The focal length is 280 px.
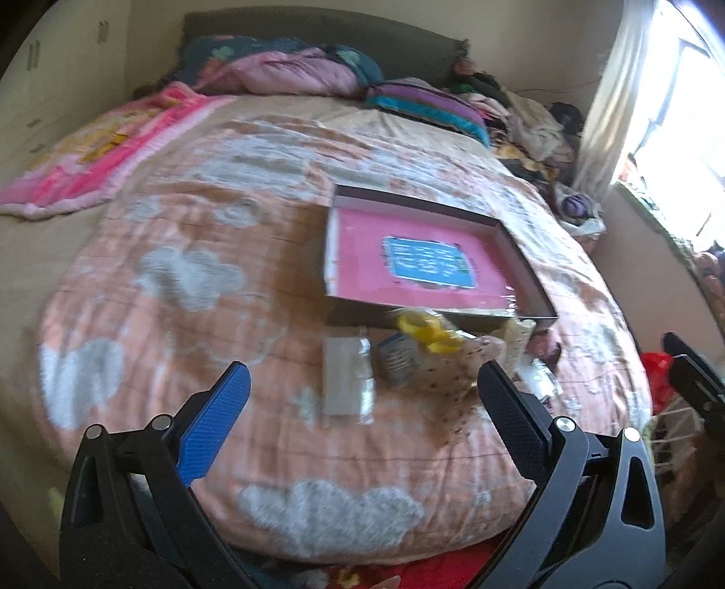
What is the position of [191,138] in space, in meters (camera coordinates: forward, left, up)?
(0.538, 0.432, 0.382)

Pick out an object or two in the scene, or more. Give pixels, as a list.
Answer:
- clear packet (346, 382)

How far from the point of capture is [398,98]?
1023 mm

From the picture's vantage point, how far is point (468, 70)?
1.433m

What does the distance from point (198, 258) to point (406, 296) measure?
24.9 cm

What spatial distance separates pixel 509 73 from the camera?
152.8cm

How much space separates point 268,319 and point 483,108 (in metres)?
1.750

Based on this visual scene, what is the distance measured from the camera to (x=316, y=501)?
0.172 m

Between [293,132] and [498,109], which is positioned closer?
[293,132]

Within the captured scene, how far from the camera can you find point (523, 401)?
0.076m

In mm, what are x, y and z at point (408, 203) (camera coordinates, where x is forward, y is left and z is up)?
(428, -75, 136)

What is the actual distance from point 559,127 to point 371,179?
191.5 centimetres

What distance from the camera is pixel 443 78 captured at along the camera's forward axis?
154.9cm

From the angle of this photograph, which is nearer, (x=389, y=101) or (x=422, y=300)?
(x=422, y=300)

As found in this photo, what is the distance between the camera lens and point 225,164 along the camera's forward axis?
0.454 metres

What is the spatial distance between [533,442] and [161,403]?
260 mm

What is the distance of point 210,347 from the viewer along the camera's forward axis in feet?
0.738

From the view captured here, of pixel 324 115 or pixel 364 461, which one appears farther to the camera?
pixel 324 115
